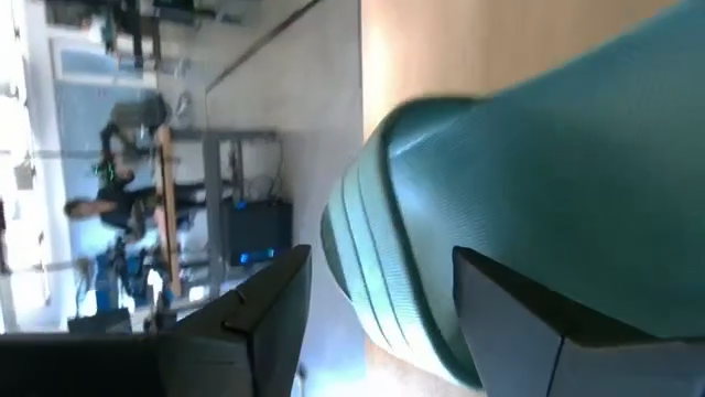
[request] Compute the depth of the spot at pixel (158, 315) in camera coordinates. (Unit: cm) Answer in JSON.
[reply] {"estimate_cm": 267.0}
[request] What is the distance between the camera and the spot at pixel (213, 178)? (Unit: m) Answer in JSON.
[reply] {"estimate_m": 2.658}
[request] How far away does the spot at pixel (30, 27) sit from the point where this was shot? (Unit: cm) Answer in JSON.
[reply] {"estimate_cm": 351.8}
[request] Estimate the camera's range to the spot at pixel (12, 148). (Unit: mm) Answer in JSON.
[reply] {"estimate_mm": 3370}
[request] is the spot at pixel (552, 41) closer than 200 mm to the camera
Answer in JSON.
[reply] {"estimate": true}
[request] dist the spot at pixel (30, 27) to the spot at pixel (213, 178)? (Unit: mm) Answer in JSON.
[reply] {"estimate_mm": 2806}
